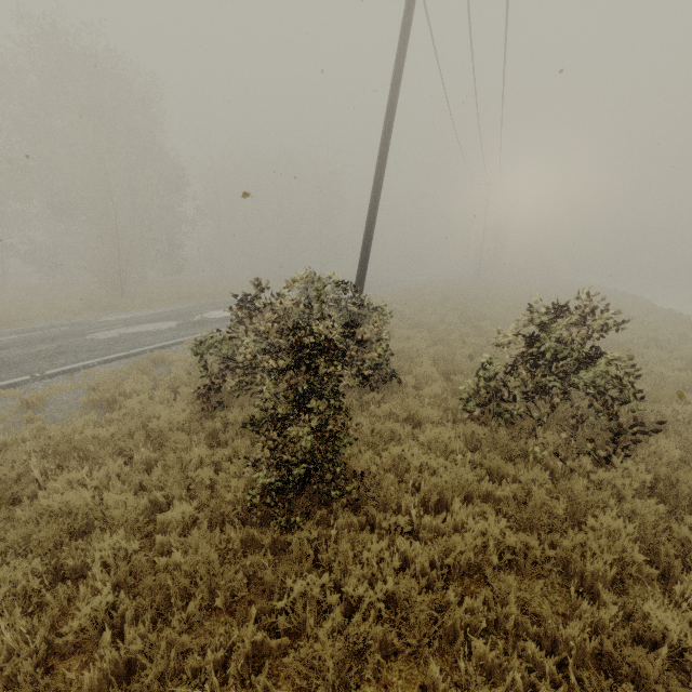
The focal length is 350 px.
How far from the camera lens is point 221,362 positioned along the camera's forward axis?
7.14 meters

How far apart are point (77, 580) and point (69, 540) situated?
76cm

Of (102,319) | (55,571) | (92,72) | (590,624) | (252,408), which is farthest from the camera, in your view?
(92,72)

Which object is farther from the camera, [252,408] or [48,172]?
[48,172]

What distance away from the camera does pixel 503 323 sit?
1714 cm

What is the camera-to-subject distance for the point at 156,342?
12688mm

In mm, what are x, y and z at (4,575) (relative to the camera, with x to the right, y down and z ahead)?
(-3329, 2243, 3377)

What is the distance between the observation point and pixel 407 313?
61.9ft

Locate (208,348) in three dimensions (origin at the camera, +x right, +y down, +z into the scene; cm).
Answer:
(-279, 5, 701)

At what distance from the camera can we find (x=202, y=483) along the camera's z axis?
5.48m

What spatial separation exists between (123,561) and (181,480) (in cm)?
126

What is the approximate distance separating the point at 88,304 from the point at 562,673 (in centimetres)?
2445

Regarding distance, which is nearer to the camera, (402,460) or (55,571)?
(55,571)

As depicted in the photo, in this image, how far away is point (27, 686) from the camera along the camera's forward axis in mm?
2818

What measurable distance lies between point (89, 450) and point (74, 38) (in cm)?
3024

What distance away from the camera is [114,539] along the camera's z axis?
3.96 meters

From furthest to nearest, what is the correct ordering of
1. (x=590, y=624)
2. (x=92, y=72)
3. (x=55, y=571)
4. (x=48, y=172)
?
(x=48, y=172), (x=92, y=72), (x=55, y=571), (x=590, y=624)

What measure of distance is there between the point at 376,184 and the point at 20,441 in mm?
9017

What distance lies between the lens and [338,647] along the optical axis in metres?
2.79

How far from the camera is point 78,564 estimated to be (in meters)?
4.00

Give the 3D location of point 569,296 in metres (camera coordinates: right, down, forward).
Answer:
(18.30, -4.03, 28.36)

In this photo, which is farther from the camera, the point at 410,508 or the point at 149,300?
the point at 149,300
